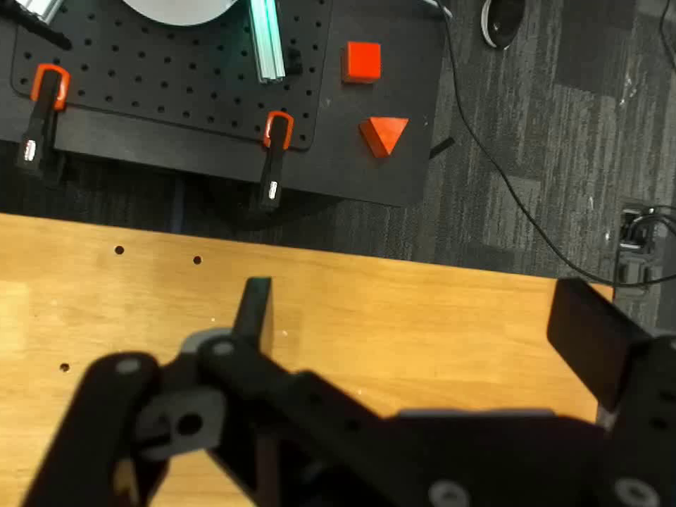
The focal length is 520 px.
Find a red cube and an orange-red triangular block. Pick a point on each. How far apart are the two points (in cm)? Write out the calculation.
Red cube: pixel (362, 63), depth ≈ 57.1 cm
Orange-red triangular block: pixel (385, 133), depth ≈ 56.7 cm
Offset across the image ≈ 8.3 cm
Depth offset = 57.1 - 56.7 = 0.4 cm
Total distance = sqrt(offset across the image^2 + depth offset^2) = sqrt(8.3^2 + 0.4^2) = 8.3 cm
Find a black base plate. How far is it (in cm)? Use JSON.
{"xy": [167, 77], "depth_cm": 53.0}
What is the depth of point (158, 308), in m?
0.55
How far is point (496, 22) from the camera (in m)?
1.42
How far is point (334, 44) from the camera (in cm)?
57.8
